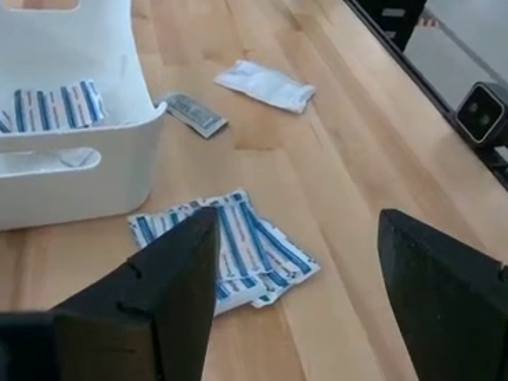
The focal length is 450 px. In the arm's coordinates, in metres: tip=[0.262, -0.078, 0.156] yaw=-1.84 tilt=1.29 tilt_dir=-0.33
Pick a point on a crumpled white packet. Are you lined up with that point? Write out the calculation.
Crumpled white packet: pixel (265, 85)
Where the gripper would land if lowered vertically: below the picture
Error right in the picture ≈ 0.017 m
Error up in the picture ≈ 0.310 m
Picture right, in the arm's axes = (cos(yaw), sin(yaw)) = (cos(-1.84), sin(-1.84)) = (-0.266, -0.964)
Picture up, in the arm's axes = (-sin(yaw), cos(yaw)) = (0.964, -0.266)
Move = error right × picture right + error up × picture up = 0.017 × (-0.266, -0.964) + 0.310 × (0.964, -0.266) = (0.294, -0.099) m
Target = tip + move = (0.262, -0.078) + (0.294, -0.099) = (0.556, -0.177) m
Length of the move = √(0.294² + (-0.099)²) = 0.310 m
Lined up (within 0.02 m)? 0.310 ≥ 0.02, so no
